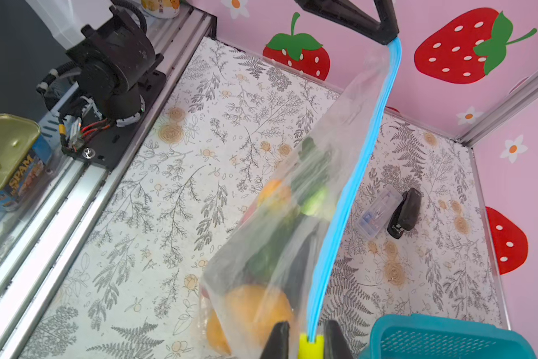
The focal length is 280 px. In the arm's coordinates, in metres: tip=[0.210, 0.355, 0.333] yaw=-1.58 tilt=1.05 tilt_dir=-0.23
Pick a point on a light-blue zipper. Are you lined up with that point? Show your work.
Light-blue zipper: at (356, 178)
Spot straight below the gripper: (302, 338)
Error right in the image ≈ 0.021 m
Error up in the image ≈ 0.059 m
Image right, in the arm's axes = (cos(yaw), sin(yaw)) = (cos(-1.58), sin(-1.58)) = (-0.009, -1.000)
Image up, in the arm's axes = (-sin(yaw), cos(yaw)) = (1.000, -0.009)
Move = error right * image right + error up * image up = 0.021 * (-0.009, -1.000) + 0.059 * (1.000, -0.009) = (0.059, -0.022) m
New position = tip + move = (0.210, 0.355) + (0.059, -0.022) = (0.269, 0.333) m
Distance to move = sqrt(0.059^2 + (-0.022)^2) = 0.063 m
Lined up (within 0.02 m)? 0.063 >= 0.02, so no
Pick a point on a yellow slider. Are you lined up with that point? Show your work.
Yellow slider: at (309, 357)
Spot straight below the gripper: (302, 338)
Error right in the image ≈ -0.001 m
Error up in the image ≈ -0.005 m
Image right, in the arm's axes = (cos(yaw), sin(yaw)) = (cos(-1.58), sin(-1.58)) = (-0.009, -1.000)
Image up, in the arm's axes = (-sin(yaw), cos(yaw)) = (1.000, -0.009)
Move = error right * image right + error up * image up = -0.001 * (-0.009, -1.000) + (-0.005) * (1.000, -0.009) = (-0.005, 0.001) m
New position = tip + move = (0.210, 0.355) + (-0.005, 0.001) = (0.205, 0.356) m
Distance to move = sqrt((-0.005)^2 + 0.001^2) = 0.005 m
Lined up (within 0.02 m)? 0.005 < 0.02, so yes
